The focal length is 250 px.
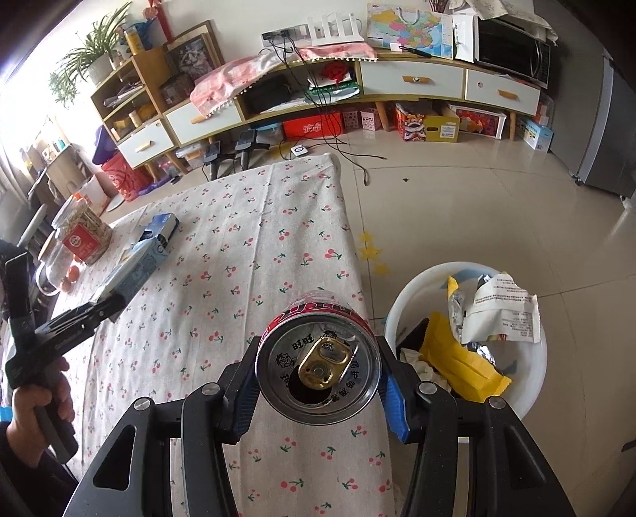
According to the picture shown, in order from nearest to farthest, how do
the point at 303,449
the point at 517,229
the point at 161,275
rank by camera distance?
the point at 303,449 < the point at 161,275 < the point at 517,229

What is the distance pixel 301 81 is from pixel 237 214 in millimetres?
994

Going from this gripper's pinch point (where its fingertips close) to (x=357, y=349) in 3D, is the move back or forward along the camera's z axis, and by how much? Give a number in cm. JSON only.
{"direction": "back", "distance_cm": 3.4}

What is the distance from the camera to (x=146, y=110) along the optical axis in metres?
0.833

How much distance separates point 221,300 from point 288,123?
1.048m

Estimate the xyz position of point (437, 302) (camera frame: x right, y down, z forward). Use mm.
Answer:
(143, 27, 274)

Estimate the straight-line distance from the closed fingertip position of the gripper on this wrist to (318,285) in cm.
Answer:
12.0

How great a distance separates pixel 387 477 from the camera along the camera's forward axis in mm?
143

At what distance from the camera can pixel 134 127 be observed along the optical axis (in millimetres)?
853

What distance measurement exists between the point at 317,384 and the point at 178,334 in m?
0.220

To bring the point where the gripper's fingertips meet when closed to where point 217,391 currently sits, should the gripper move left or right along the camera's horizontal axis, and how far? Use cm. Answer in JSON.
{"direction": "left", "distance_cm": 3.7}

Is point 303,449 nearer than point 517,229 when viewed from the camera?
Yes

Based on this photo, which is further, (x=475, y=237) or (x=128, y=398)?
(x=475, y=237)

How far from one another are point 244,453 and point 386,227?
2.112ft

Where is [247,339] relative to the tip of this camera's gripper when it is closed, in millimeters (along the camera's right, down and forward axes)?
(-70, 20, 94)

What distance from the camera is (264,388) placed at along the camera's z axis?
9.1cm

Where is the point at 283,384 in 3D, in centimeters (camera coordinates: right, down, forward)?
(-1.5, 4.3, 9.4)

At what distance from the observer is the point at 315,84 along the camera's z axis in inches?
31.89

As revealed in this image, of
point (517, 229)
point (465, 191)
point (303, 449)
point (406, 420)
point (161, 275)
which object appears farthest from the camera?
point (465, 191)

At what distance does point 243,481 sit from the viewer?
0.149m

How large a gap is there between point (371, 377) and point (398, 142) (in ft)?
3.612

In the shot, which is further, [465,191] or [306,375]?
[465,191]

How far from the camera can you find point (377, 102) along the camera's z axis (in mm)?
863

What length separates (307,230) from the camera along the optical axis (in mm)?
289

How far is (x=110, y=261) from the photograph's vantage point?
0.351 metres

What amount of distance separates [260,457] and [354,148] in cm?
106.3

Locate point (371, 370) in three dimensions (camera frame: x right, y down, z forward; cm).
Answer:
(2.1, 3.7, 9.3)
